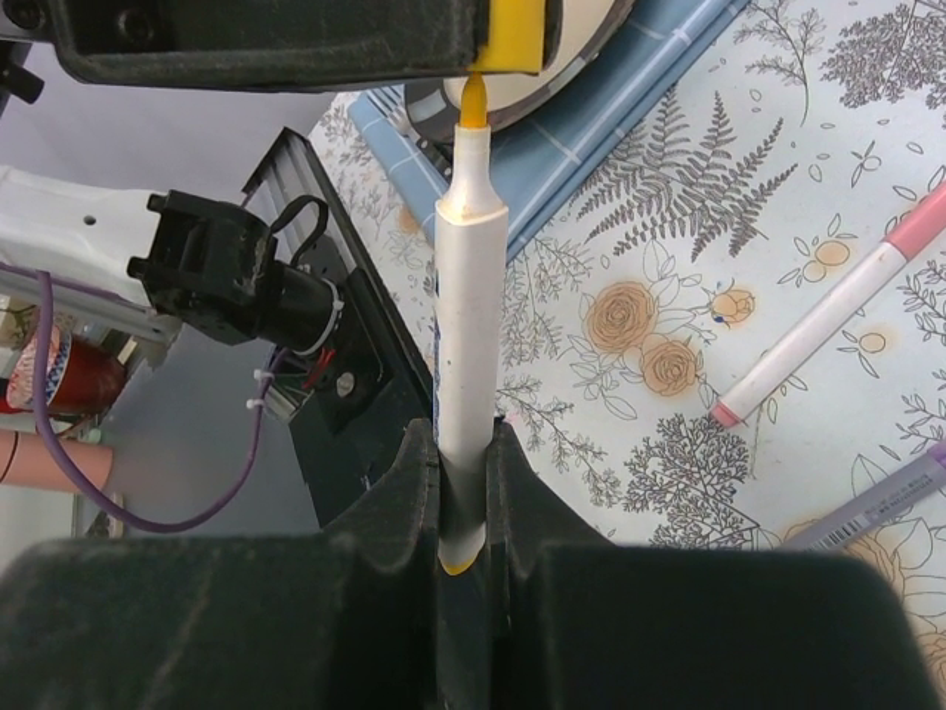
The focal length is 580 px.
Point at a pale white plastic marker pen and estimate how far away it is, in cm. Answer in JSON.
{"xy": [470, 232], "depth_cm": 9.3}
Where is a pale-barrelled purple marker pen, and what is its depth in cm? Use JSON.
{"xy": [921, 477], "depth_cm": 19.1}
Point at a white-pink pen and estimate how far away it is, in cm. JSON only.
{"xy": [878, 274], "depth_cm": 22.1}
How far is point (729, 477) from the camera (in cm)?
24.2
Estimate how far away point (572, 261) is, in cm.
33.3
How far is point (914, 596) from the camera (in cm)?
19.2
